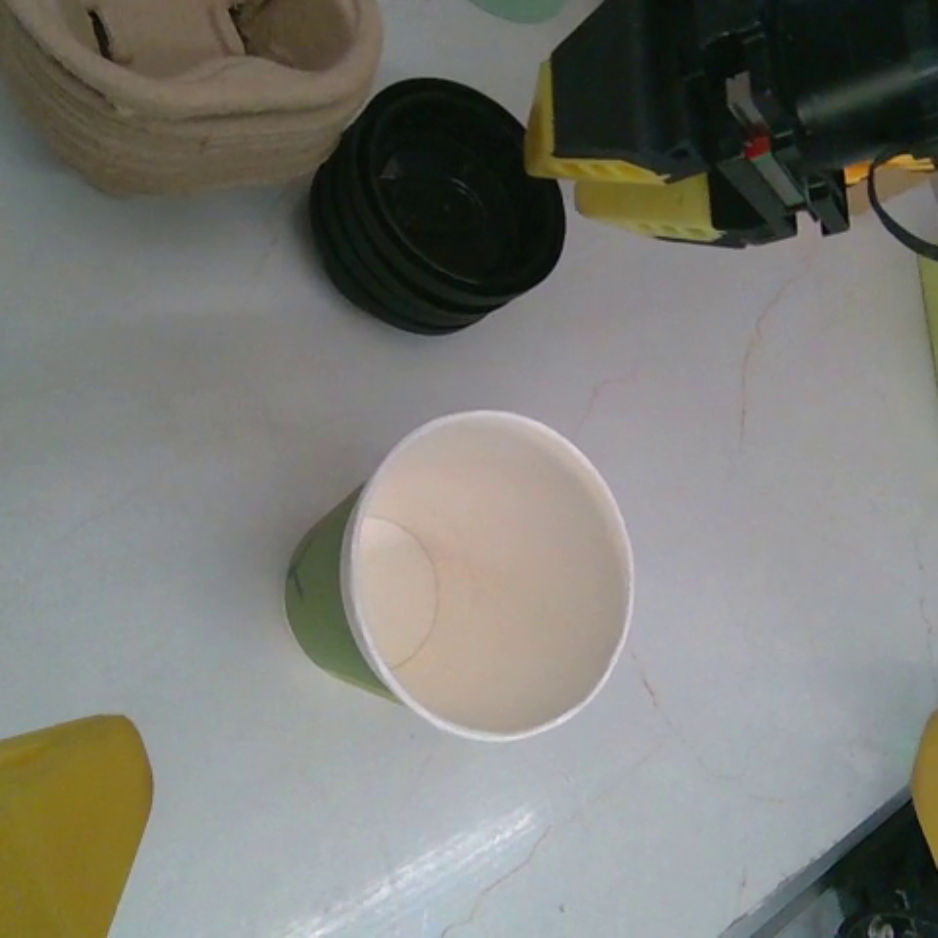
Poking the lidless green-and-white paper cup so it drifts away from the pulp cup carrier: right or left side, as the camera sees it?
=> left
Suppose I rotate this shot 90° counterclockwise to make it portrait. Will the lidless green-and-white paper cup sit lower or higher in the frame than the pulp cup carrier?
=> higher
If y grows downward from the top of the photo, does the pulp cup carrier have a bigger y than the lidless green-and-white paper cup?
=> no
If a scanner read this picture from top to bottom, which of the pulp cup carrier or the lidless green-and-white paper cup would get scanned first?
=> the pulp cup carrier
